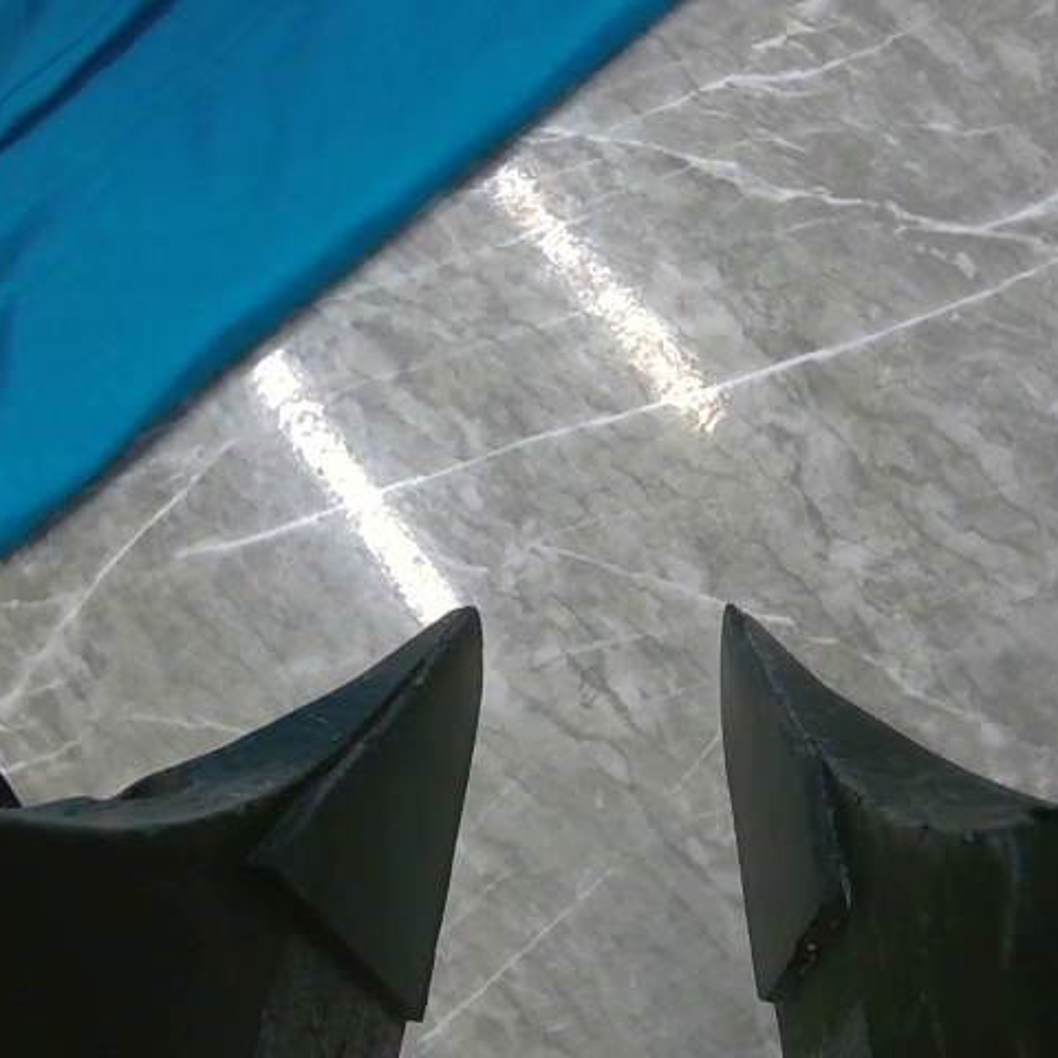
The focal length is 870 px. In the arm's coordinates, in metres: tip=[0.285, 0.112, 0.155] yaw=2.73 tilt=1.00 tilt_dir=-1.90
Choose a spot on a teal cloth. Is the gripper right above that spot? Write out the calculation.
Teal cloth: at (142, 177)
Spot straight below the gripper: (674, 632)
Error right in the image ≈ -0.208 m
Error up in the image ≈ 0.176 m
Image right, in the arm's axes = (cos(yaw), sin(yaw)) = (cos(2.73), sin(2.73)) = (-0.916, 0.400)
Image up, in the arm's axes = (-sin(yaw), cos(yaw)) = (-0.400, -0.916)
Move = error right * image right + error up * image up = -0.208 * (-0.916, 0.400) + 0.176 * (-0.400, -0.916) = (0.120, -0.244) m
Goal = tip + move = (0.285, 0.112) + (0.120, -0.244) = (0.405, -0.132) m
Length of the move = sqrt(0.120^2 + (-0.244)^2) = 0.272 m
Lined up (within 0.02 m)? 0.272 >= 0.02, so no
